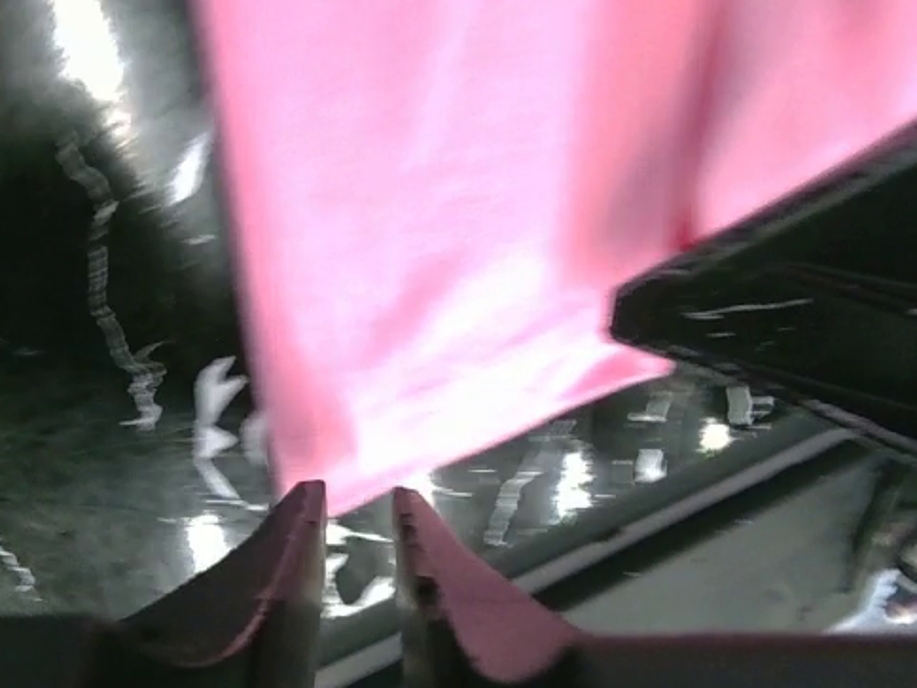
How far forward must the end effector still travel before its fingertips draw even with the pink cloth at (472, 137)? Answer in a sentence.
For the fingertips to be even with the pink cloth at (472, 137), the arm must advance 5.4 cm.
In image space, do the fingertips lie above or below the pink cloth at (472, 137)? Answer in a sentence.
The fingertips appear below the pink cloth at (472, 137) in the image.
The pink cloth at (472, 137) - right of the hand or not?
Yep.
